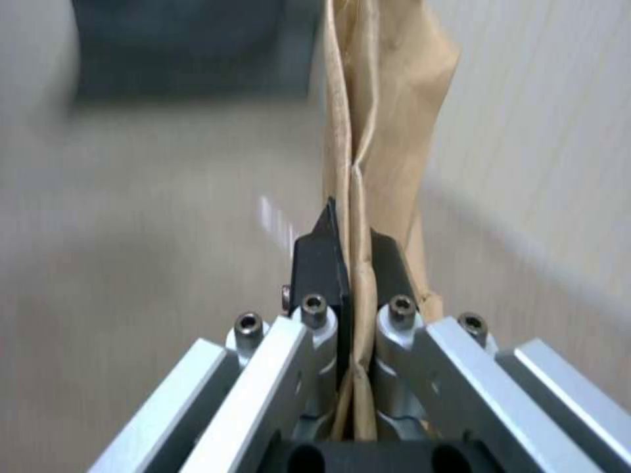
the spot at 339,248 distance from viewpoint: 11.1 centimeters
nearer to lens (the spot at 613,54 / the spot at 58,432): The spot at 58,432
the spot at 597,334 distance from viewpoint: 47.5 centimeters
camera range to the spot at 520,185: 59.5 centimeters
farther of the spot at 457,135 and the spot at 77,290: The spot at 457,135
dist the spot at 457,135 to the spot at 613,54: 24.9 centimeters
measured distance the spot at 597,334 to the spot at 339,248: 55.7 centimeters
